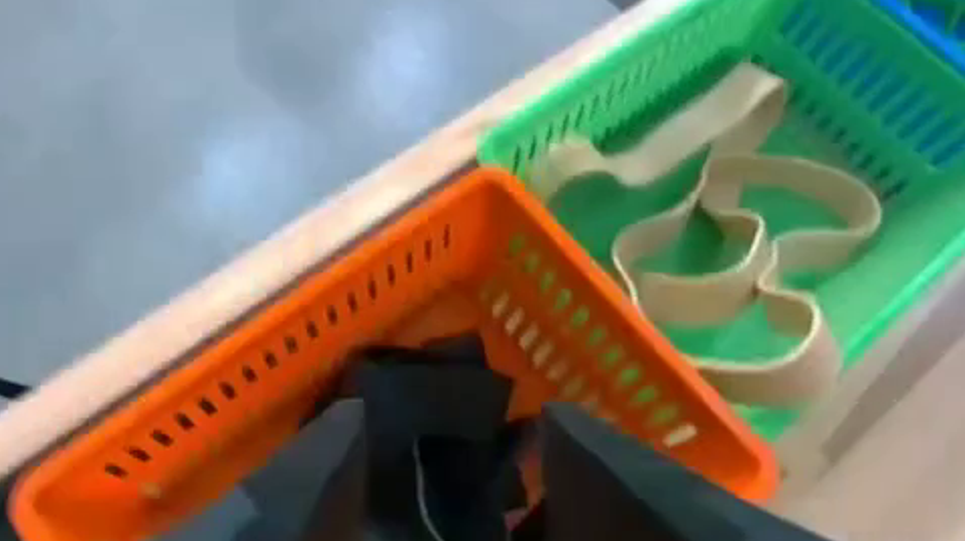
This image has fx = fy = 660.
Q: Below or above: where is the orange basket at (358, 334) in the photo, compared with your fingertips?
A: above
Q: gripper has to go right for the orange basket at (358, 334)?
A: no
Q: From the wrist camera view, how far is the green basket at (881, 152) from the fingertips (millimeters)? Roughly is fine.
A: 226mm
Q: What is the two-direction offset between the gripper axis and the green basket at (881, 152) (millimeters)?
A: 167mm to the right / 31mm up
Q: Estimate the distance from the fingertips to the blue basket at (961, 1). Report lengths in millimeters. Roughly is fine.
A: 329mm
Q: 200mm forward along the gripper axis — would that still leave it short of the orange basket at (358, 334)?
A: no
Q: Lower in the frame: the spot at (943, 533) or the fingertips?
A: the spot at (943, 533)
